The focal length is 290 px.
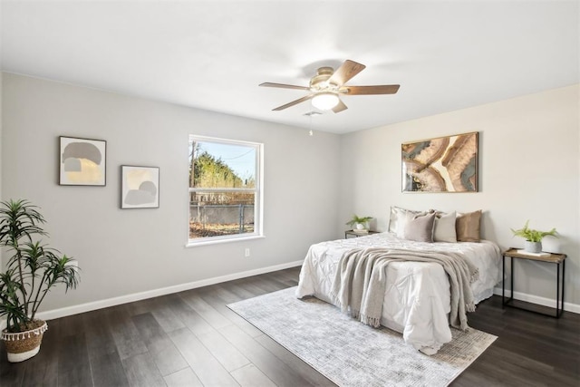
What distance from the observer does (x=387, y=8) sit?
184 cm

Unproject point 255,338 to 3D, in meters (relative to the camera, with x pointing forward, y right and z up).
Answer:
(2.66, -0.32, -1.34)

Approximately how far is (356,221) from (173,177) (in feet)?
10.3

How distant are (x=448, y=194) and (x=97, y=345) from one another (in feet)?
15.0

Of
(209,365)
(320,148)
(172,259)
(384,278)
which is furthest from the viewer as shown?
(320,148)

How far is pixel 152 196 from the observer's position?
3686mm

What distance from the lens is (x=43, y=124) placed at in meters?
2.99

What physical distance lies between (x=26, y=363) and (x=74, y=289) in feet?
3.27

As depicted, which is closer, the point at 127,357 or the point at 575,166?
the point at 127,357

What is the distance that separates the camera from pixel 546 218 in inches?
133

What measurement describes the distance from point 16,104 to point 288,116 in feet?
10.4

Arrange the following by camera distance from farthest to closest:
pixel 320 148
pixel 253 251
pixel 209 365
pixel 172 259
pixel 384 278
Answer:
pixel 320 148 → pixel 253 251 → pixel 172 259 → pixel 384 278 → pixel 209 365

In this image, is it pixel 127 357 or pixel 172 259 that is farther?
pixel 172 259

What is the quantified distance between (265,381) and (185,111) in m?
3.35

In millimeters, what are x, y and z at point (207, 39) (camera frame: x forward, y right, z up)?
(2225, -635, 1192)

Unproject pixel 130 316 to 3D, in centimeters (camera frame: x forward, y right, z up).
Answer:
(311, -173, -133)

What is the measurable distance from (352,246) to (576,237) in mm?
2436

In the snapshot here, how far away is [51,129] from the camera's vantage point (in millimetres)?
3033

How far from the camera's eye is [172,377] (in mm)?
2092

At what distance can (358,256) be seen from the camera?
10.1 ft

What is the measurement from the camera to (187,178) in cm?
400

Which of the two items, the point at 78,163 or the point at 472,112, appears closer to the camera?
the point at 78,163

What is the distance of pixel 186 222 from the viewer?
13.1 ft
